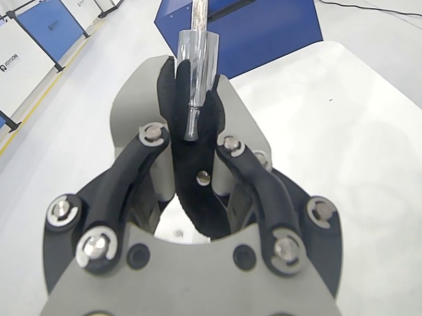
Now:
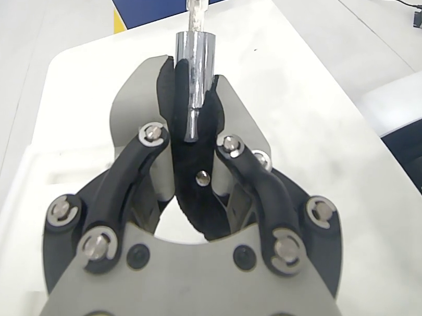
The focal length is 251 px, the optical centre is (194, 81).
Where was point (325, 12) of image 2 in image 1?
[419, 51]
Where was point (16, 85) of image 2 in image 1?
[108, 152]
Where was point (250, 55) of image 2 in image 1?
[326, 106]
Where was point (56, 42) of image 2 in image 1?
hidden
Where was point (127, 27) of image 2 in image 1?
hidden
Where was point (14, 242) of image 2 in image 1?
hidden
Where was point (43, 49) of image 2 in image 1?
hidden
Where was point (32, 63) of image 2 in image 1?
hidden
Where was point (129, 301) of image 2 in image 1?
on the gripper
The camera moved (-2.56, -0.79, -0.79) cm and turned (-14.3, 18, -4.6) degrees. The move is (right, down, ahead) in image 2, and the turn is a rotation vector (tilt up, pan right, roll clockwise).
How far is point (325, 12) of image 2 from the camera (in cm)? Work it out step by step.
Match in image 1: (419, 51)
Lens distortion: too large to triangulate
Estimated depth ≈ 143.7 cm
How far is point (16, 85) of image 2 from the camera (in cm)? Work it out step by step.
Match in image 1: (108, 152)
Lens distortion: too large to triangulate
Estimated depth ≈ 155.6 cm
